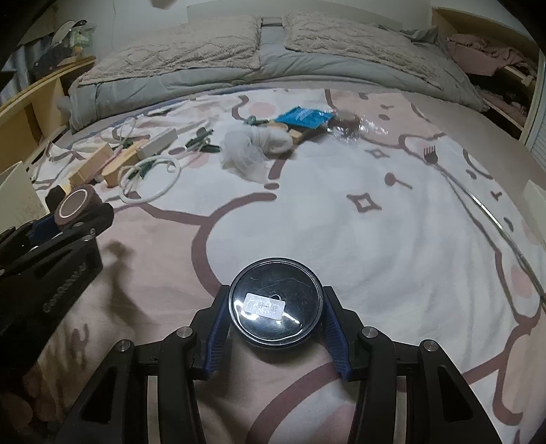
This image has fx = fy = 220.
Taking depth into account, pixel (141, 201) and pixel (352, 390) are 243 mm apart.
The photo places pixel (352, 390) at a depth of 82 mm.
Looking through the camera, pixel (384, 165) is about 225 mm away.
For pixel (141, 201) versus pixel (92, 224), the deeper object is pixel (141, 201).
